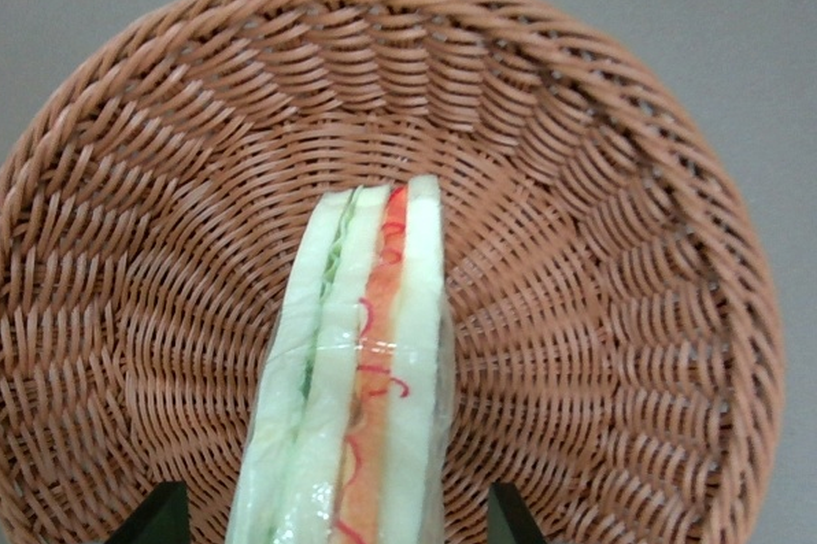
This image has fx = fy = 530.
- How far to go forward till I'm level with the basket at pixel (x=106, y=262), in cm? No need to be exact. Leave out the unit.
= 8
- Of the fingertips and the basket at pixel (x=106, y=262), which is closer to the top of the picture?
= the basket at pixel (x=106, y=262)
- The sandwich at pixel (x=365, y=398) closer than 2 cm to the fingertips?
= no
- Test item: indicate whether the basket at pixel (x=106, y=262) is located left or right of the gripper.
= left
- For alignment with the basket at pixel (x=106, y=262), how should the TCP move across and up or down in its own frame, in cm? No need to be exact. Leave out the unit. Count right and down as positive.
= -11, -7
